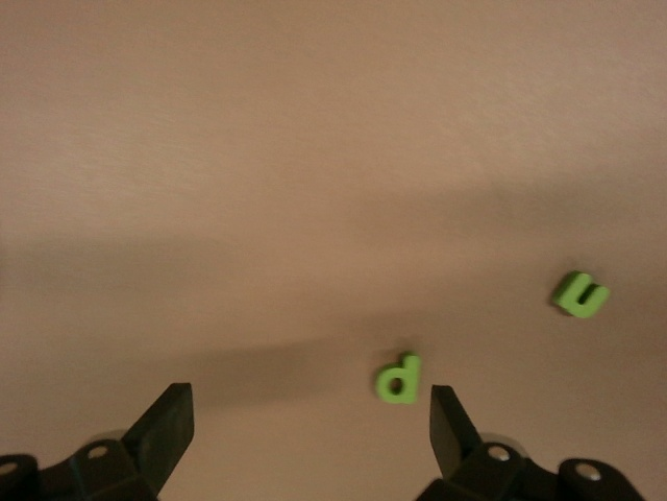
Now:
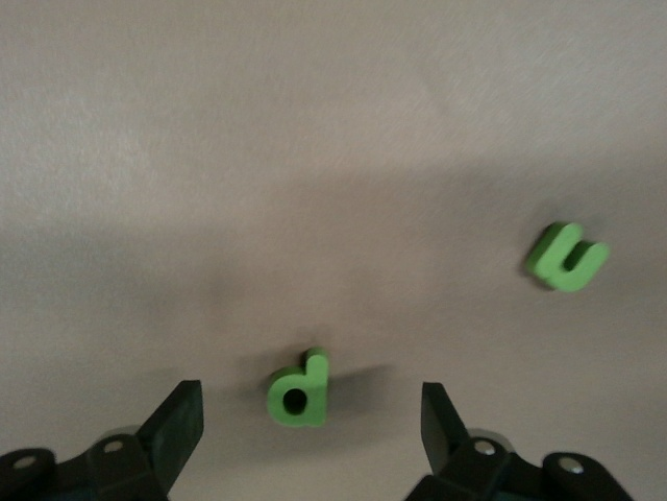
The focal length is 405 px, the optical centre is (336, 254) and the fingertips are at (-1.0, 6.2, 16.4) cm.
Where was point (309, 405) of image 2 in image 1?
[405, 389]
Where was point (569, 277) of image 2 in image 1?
[582, 308]
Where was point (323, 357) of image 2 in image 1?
[416, 357]
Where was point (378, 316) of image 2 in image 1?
[453, 330]
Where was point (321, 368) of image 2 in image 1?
[414, 365]
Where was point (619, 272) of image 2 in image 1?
[617, 305]
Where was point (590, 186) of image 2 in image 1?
[597, 247]
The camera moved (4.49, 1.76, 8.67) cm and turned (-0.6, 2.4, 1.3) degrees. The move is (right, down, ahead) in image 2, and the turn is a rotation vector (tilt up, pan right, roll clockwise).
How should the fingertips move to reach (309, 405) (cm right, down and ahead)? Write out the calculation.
Match in image 1: (405, 389)
Lens distortion: small
Without the rotation = (405, 389) rotated by (0.6, -2.4, -1.3) degrees = (390, 382)
Disparity in x = 390 - 309 = 81 px
Pixels from centre = 390 - 336 = 54 px
Depth = (focal length · move right - pixels from centre · move ahead) / disparity = (405 · 4.49 - 54 · 8.67) / 81 = (1818.45 - 468.18) / 81 = 1350.27 / 81 = 16.7 cm
Right of the camera = (x - centre x) · depth / focal length = (309 - 336) · 16.7 / 405 = -1.1 cm
Down from the camera = (y - centre y) · depth / focal length = (405 - 254) · 16.7 / 405 = 6.2 cm
From the fingertips = (right, down, depth) - fingertips = (-1.1, 6.2, 16.7) - (-1.0, 6.2, 16.4) = (-0.1, 0.0, 0.3) cm
Between the fingers? yes
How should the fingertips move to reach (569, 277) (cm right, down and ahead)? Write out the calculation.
Match in image 1: (582, 308)
Lens distortion: small
Without the rotation = (582, 308) rotated by (0.6, -2.4, -1.3) degrees = (560, 297)
Disparity in y = 297 - 277 = 20 px
Pixels from centre = 297 - 254 = 43 px
Depth = (focal length · move down - pixels from centre · move ahead) / disparity = (405 · 1.76 - 43 · 8.67) / 20 = (712.8 - 372.81) / 20 = 339.99 / 20 = 17.0 cm
Right of the camera = (x - centre x) · depth / focal length = (569 - 336) · 17.0 / 405 = 9.8 cm
Down from the camera = (y - centre y) · depth / focal length = (277 - 254) · 17.0 / 405 = 1.0 cm
From the fingertips = (right, down, depth) - fingertips = (9.8, 1.0, 17.0) - (-1.0, 6.2, 16.4) = (10.8, -5.2, 0.6) cm
Between the fingers? no
